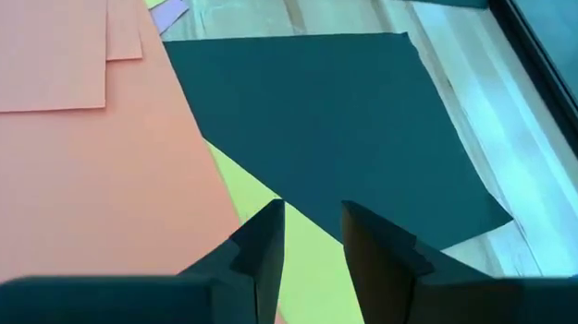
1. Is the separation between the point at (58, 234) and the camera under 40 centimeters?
Yes
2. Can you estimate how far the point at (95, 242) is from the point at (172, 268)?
As the crow flies, the point at (172, 268) to the point at (95, 242) is 4.9 centimeters.
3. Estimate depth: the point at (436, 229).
The z-distance from the camera to the point at (436, 229) is 25.8 centimeters.
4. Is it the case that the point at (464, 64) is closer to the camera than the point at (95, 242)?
No
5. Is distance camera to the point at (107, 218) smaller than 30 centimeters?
Yes
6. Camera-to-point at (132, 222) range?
Measured from the camera, the point at (132, 222) is 19.4 centimeters away.
